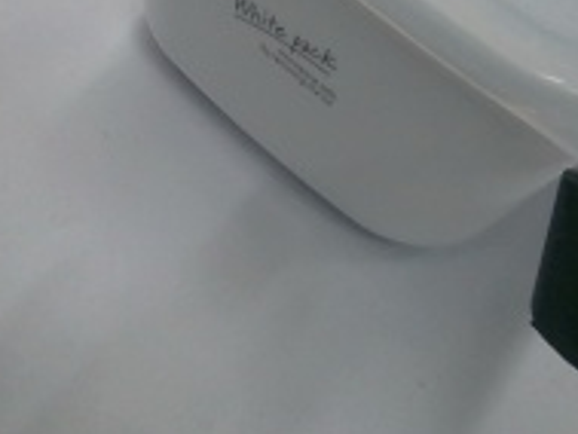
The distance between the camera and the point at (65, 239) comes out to 13 centimetres.
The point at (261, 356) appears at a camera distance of 14 centimetres.
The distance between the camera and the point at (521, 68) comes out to 11 centimetres.
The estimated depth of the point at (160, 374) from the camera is 13 centimetres.
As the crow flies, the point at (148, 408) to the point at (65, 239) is 4 centimetres.
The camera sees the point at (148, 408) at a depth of 12 centimetres.
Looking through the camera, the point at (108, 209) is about 14 centimetres away.
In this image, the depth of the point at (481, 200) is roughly 14 centimetres.
